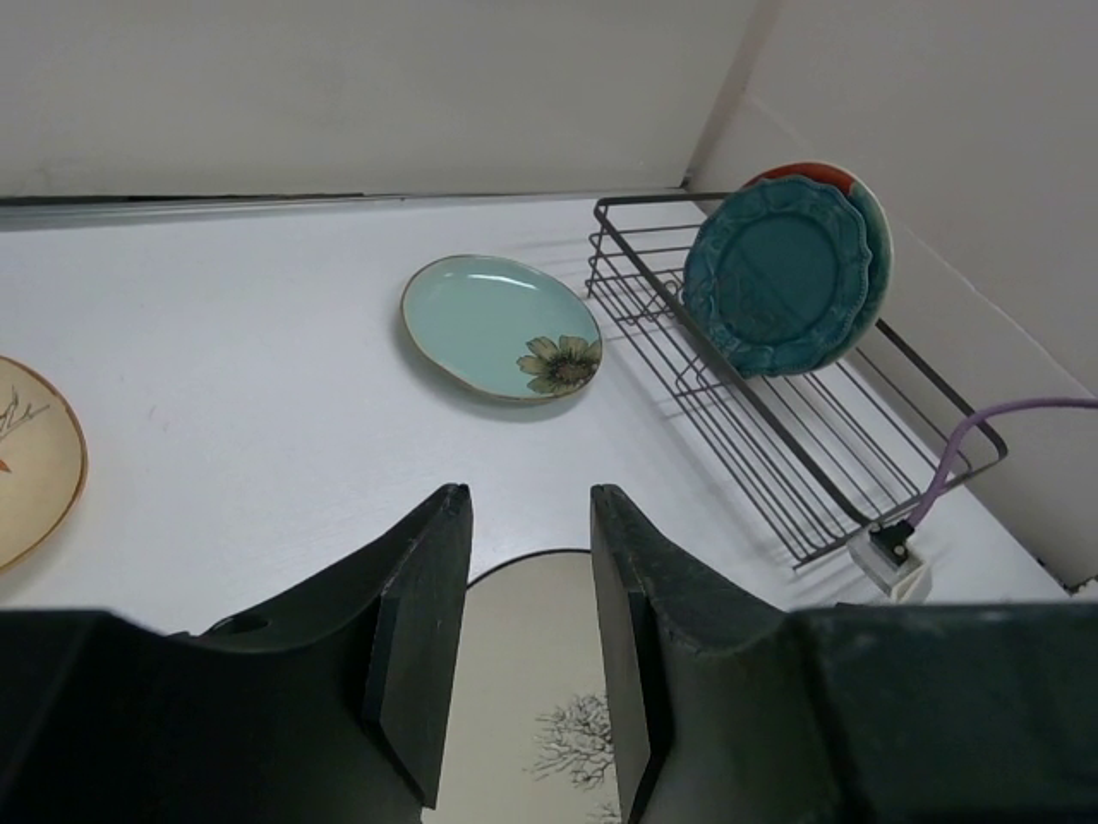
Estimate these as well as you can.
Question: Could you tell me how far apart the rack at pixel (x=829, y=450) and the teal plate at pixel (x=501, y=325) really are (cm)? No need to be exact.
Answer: 38

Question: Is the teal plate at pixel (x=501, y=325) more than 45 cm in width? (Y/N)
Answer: N

